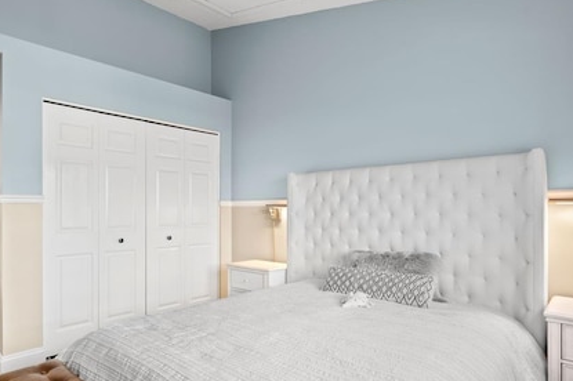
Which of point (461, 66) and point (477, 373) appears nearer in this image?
point (477, 373)

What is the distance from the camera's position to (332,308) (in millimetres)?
2375

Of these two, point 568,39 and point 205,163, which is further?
point 205,163

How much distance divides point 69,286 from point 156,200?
42.3 inches

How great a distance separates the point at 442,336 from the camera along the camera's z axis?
1.95 m

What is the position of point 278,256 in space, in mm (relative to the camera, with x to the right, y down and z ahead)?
(-101, 657, 4023)

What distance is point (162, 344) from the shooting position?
165 centimetres

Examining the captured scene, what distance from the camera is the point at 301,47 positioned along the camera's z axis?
3900 mm

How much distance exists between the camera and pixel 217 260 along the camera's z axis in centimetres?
424

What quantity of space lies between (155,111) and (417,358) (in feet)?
9.68

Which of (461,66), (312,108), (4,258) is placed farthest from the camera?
(312,108)

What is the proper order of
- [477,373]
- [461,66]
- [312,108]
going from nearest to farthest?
[477,373]
[461,66]
[312,108]

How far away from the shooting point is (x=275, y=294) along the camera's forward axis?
2.68 m

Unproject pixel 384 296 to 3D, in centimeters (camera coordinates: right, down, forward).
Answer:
(60, 68, 265)

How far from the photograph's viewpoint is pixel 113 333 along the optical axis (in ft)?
5.88

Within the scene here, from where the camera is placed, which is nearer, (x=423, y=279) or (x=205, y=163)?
(x=423, y=279)

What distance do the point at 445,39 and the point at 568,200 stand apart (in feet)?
4.52

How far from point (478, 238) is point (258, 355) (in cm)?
189

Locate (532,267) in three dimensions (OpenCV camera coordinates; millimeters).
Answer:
(1448, 468, 2646)

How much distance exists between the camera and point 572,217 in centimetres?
273

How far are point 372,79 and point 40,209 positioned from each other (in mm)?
2815

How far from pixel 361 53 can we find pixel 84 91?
2.29m

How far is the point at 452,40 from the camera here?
3179mm
